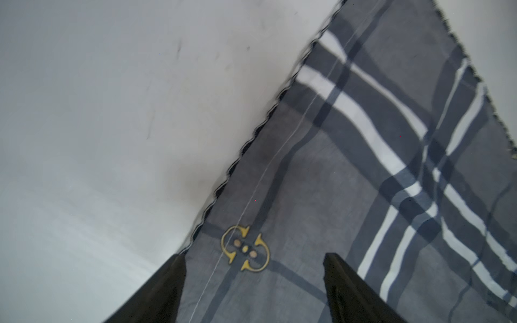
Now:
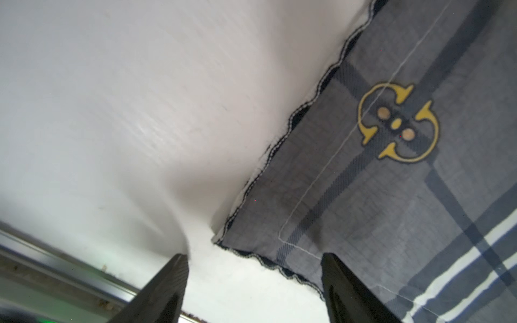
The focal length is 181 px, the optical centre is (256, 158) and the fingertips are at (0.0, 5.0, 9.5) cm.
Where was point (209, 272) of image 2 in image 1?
out of view
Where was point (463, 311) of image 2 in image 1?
out of view
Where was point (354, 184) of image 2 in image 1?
[231, 290]
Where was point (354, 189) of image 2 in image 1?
[231, 294]
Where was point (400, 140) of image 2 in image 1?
[250, 258]
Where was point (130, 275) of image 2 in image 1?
out of view
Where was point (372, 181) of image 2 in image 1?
[240, 286]
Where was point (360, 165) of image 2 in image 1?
[231, 276]
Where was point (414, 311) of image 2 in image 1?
out of view
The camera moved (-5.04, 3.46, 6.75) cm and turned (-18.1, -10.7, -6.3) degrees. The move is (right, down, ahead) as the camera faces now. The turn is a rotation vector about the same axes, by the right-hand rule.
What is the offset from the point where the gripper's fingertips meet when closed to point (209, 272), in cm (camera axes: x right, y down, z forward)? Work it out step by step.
Match in image 1: out of view, so can't triangulate
Depth ≈ 10.6 cm
Right of the camera ≈ -2.7 cm
Down from the camera ≈ 6.3 cm
Offset = (right, down, depth) - fingertips = (-2.7, 6.3, 10.6) - (0.0, 5.0, 9.5) = (-2.7, 1.3, 1.1) cm
If I closed now, would that point be between the fingertips? maybe
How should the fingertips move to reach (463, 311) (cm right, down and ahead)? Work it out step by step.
Match in image 1: out of view, so can't triangulate
Depth ≈ 14.4 cm
Right of the camera ≈ 16.6 cm
Down from the camera ≈ 11.5 cm
Offset = (right, down, depth) - fingertips = (16.6, 11.5, 14.4) - (0.0, 5.0, 9.5) = (16.6, 6.5, 4.9) cm
If I closed now, would that point be between the fingertips? no
